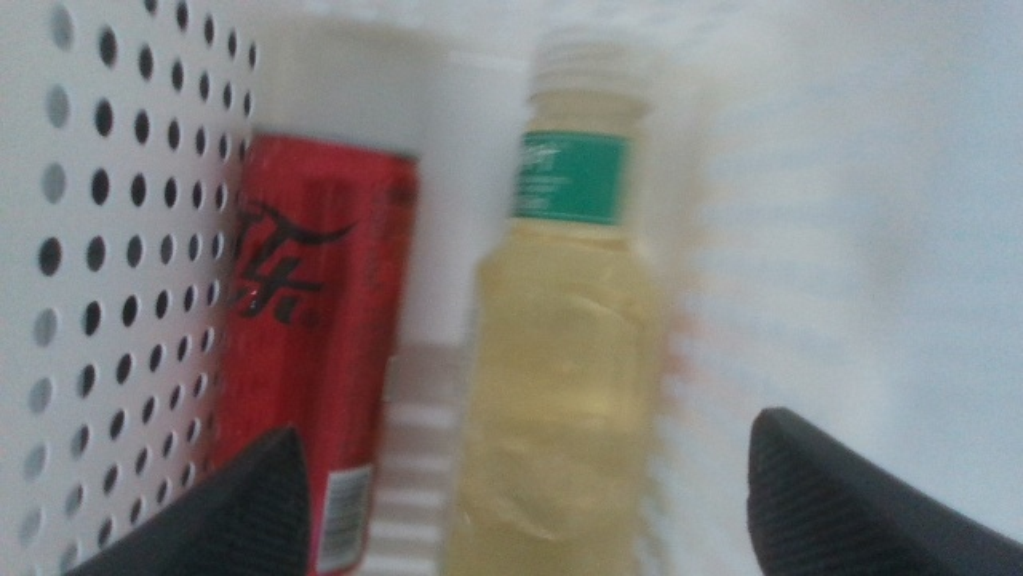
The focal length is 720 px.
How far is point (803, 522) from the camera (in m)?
0.10
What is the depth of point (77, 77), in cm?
16.4
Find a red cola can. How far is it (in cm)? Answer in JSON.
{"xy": [312, 343], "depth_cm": 23.0}
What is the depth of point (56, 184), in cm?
16.2
